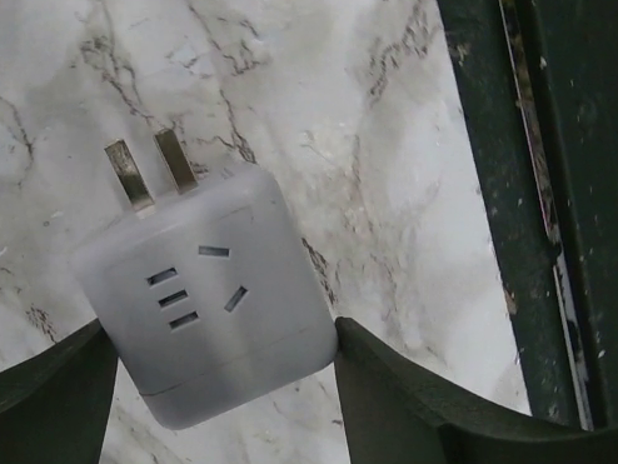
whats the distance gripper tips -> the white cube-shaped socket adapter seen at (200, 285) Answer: 3.1 cm
